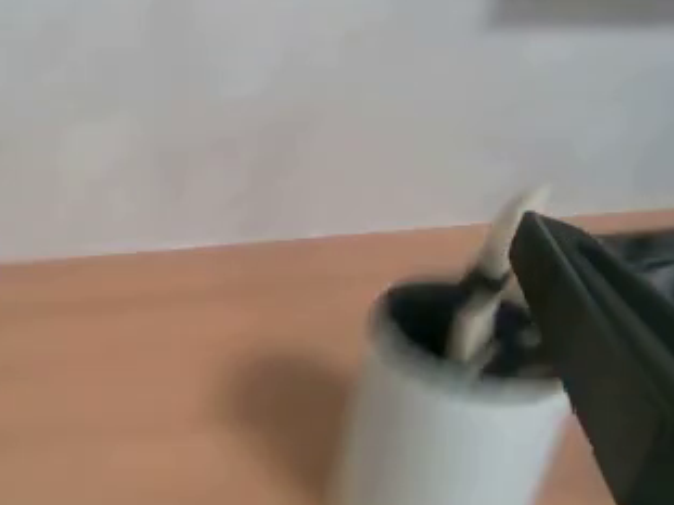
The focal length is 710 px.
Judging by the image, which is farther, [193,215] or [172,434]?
[193,215]

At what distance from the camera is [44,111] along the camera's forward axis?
79.8 cm

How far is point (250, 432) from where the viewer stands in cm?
64.4

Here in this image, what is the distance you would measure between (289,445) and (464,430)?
0.210 metres

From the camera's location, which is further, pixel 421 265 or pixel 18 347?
pixel 421 265

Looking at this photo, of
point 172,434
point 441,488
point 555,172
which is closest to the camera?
point 441,488

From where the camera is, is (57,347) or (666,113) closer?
(57,347)

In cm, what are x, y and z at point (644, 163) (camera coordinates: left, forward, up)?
(-49.4, 127.6, 14.5)

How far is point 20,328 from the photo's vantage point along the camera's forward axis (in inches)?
28.09

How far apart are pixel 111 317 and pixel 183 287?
0.107 metres

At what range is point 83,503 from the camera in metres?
0.537

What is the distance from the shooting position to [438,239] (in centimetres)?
107.4

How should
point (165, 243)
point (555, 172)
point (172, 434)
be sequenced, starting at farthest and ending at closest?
point (555, 172)
point (165, 243)
point (172, 434)

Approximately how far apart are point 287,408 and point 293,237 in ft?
1.267

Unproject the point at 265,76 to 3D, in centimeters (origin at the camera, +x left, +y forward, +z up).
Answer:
(9.3, 89.8, 22.1)

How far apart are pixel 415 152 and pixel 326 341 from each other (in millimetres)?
376

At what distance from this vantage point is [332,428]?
0.665 m

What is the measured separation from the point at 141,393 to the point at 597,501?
1.373ft

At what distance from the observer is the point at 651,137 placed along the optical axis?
1.247 meters

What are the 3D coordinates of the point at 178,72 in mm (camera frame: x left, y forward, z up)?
(193, 846, 219)

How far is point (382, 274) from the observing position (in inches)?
37.14

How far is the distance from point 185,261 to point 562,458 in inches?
19.05

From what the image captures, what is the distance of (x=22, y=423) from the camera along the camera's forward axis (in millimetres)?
597
